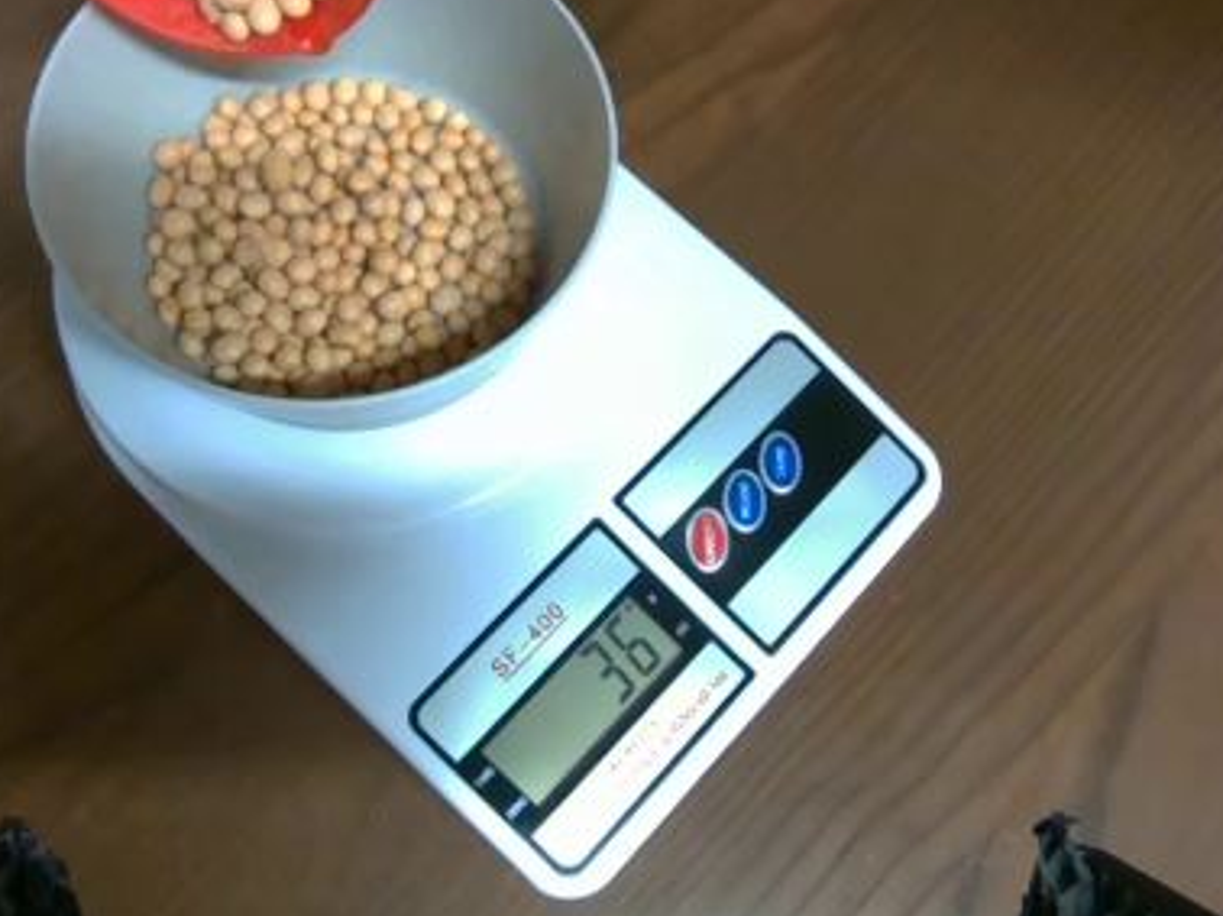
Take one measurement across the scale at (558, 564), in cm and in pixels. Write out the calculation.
Real size ≈ 15.1 cm
Edge pixels: (274, 627), (681, 219)
Apparent size = √((681 - 274)² + (627 - 219)²) = 576 px
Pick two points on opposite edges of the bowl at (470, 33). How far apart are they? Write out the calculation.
Real size ≈ 11.6 cm
Edge pixels: (48, 249), (615, 149)
Apparent size = √((615 - 48)² + (249 - 149)²) = 576 px
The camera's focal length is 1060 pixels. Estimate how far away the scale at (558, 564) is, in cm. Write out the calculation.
Distance = focal length × real size / apparent size = 1060 × 15.1 / 576 = 27.8 cm
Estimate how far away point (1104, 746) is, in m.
0.278
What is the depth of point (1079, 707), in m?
0.280
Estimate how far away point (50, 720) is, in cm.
25.9
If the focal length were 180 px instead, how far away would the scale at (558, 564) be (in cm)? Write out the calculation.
Distance = focal length × real size / apparent size = 180 × 15.1 / 576 = 4.7 cm
